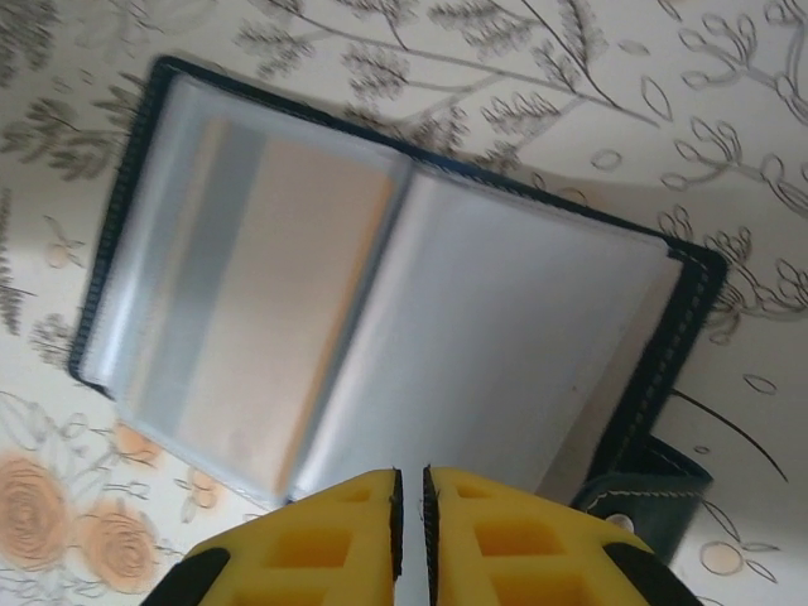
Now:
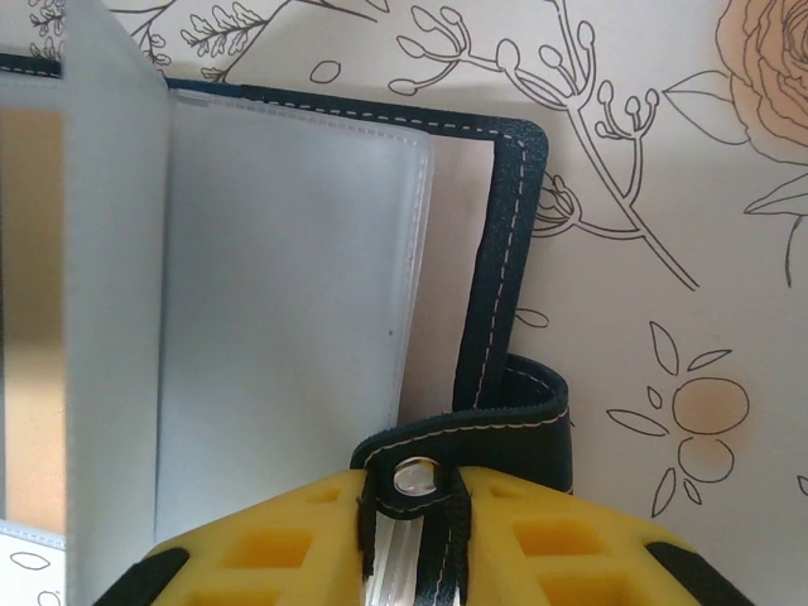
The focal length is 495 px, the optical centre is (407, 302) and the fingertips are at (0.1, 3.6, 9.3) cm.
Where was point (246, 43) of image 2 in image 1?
[539, 127]
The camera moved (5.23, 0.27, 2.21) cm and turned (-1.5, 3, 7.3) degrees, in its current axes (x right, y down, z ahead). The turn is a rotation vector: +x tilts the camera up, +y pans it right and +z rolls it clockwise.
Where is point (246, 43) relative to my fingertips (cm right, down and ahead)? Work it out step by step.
Match in image 1: (539, 127)
Lens distortion: small
Without the rotation = (539, 127) rotated by (1.5, -3, -7.3) degrees = (489, 101)
Shift in x = 489 - 246 = 243 px
Pixels from centre = 489 - 407 = 82 px
Depth = (focal length * move right - pixels from centre * move ahead) / shift = (495 * 5.23 - 82 * 2.21) / 243 = (2588.85 - 181.22) / 243 = 2407.63 / 243 = 9.9 cm
Right of the camera = (x - centre x) * depth / focal length = (246 - 407) * 9.9 / 495 = -3.2 cm
Down from the camera = (y - centre y) * depth / focal length = (43 - 302) * 9.9 / 495 = -5.2 cm
Offset = (right, down, depth) - fingertips = (-3.2, -5.2, 9.9) - (0.1, 3.6, 9.3) = (-3.3, -8.8, 0.6) cm
Is that point where the fingertips would close? no
